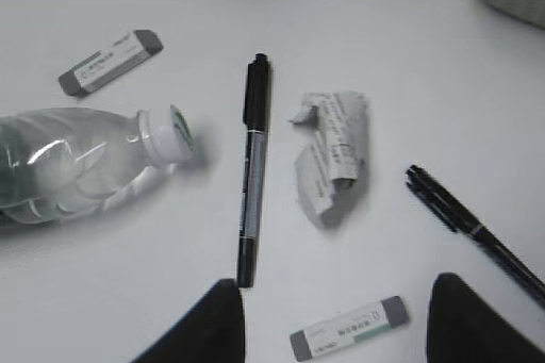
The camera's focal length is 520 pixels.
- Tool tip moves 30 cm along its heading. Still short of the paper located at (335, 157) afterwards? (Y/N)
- N.
